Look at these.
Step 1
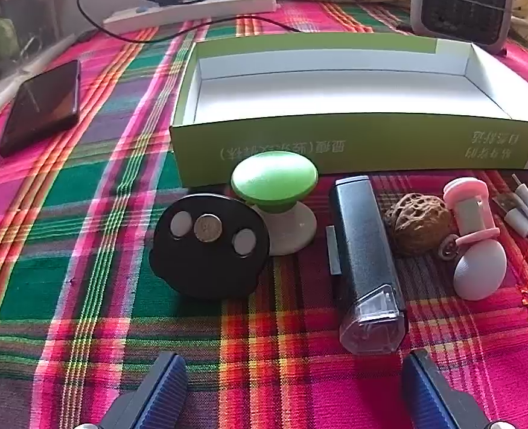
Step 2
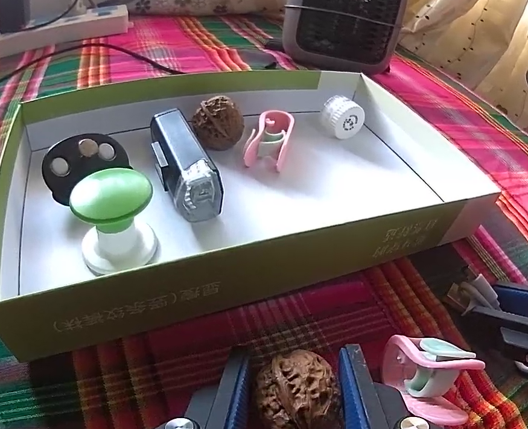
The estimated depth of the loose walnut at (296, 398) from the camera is 3.8 inches.
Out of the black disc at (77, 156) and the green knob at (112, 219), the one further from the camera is the black disc.
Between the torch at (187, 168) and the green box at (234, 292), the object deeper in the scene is the torch.
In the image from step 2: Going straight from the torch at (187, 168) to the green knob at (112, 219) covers 1.7 inches.
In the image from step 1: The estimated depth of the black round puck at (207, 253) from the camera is 5.4 inches.
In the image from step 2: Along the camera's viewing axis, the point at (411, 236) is 6.3 inches out.
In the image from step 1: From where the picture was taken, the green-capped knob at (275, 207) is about 5.4 inches away.
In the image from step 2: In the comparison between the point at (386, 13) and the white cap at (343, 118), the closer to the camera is the white cap at (343, 118).
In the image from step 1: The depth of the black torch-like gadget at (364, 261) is 4.6 inches.
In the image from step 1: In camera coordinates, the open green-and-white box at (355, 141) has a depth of 6.8 inches.
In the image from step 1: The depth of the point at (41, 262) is 6.3 inches.
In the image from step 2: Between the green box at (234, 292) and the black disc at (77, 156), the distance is 4.0 inches.
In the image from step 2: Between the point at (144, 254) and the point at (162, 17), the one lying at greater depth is the point at (162, 17).
